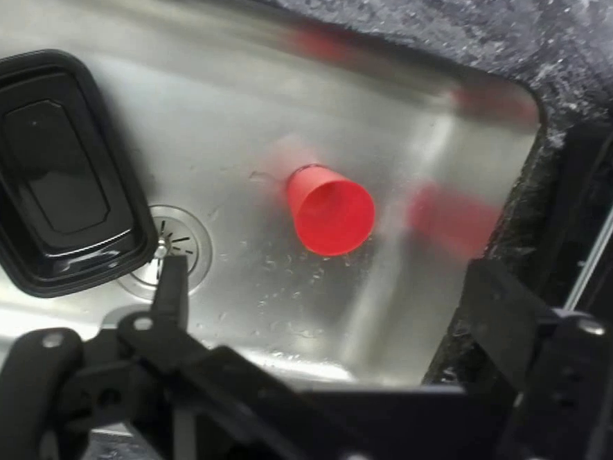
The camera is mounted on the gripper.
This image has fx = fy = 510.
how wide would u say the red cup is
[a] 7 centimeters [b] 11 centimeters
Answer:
a
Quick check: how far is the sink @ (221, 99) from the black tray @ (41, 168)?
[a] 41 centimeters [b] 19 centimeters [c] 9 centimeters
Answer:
b
